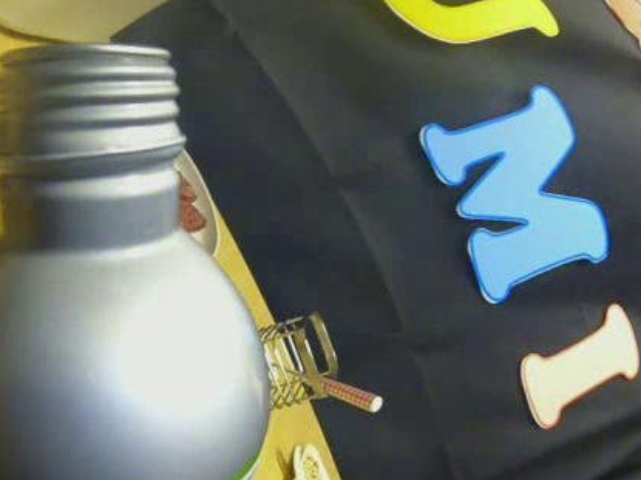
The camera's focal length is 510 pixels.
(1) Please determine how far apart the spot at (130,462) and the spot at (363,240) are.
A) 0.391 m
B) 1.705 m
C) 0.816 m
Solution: C) 0.816 m
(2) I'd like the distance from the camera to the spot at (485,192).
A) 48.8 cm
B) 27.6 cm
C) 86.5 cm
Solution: C) 86.5 cm
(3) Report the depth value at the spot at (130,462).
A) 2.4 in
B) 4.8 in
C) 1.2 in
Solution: A) 2.4 in
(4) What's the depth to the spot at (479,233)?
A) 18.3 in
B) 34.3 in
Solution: B) 34.3 in
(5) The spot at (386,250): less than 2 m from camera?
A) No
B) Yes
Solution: B) Yes
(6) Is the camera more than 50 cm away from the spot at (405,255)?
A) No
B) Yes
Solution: B) Yes
